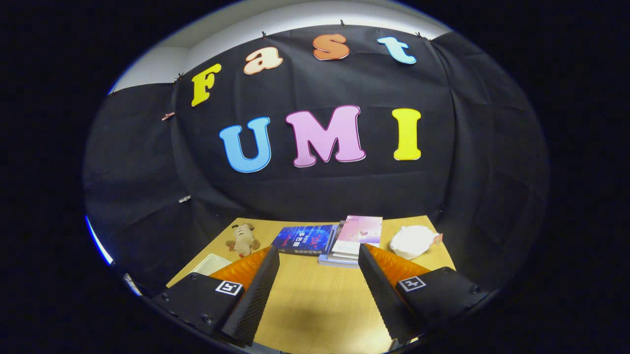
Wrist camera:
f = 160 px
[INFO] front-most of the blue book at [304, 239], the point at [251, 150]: the blue book at [304, 239]
